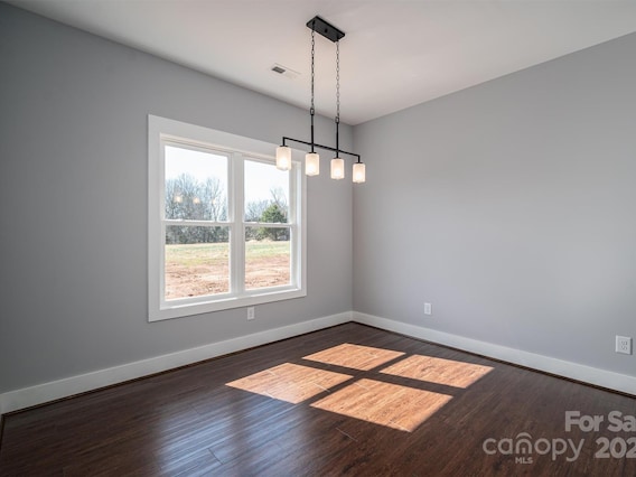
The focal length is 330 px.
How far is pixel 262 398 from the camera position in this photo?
8.59 feet

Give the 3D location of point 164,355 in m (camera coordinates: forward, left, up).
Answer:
(3.15, 1.45, -1.10)

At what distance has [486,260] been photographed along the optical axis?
354 cm

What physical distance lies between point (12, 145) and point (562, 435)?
4288mm

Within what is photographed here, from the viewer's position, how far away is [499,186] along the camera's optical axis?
344cm

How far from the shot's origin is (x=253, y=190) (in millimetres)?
3949

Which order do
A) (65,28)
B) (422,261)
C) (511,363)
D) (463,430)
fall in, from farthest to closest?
(422,261)
(511,363)
(65,28)
(463,430)

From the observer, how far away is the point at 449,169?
3.85m

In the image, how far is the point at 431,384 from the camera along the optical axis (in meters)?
2.86

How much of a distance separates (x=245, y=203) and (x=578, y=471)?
350cm

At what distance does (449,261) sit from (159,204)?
10.4 feet

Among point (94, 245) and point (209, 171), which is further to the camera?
point (209, 171)

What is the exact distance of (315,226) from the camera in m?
4.46

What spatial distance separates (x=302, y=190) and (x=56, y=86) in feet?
8.42

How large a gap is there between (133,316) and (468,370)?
3145 millimetres

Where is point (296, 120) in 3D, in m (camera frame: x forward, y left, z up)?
(4.22, 0.27, 1.50)

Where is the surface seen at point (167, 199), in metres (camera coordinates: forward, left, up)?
(3.27, 1.47, 0.38)

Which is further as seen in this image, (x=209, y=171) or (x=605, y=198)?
(x=209, y=171)

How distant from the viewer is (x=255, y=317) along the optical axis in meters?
3.84

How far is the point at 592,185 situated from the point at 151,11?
3843mm

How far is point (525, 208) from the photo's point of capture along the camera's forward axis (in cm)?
326

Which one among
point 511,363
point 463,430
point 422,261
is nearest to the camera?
point 463,430
